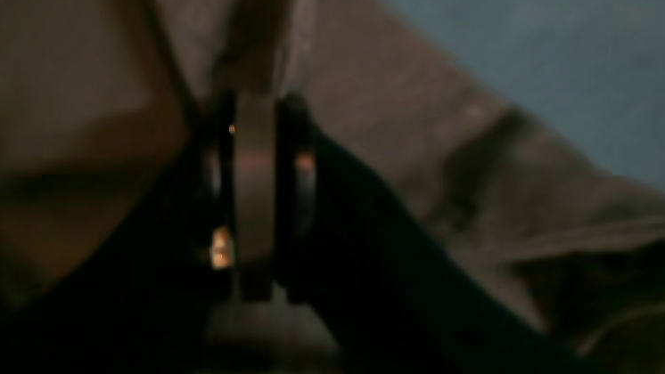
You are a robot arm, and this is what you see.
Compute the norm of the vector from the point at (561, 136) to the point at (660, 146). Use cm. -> 2.9 centimeters.
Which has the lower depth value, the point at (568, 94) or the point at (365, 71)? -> The point at (365, 71).
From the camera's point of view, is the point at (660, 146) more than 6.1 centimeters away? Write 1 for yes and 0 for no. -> 1
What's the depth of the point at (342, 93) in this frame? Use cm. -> 12.2 centimeters.
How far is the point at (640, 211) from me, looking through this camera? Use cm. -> 13.3 centimeters.
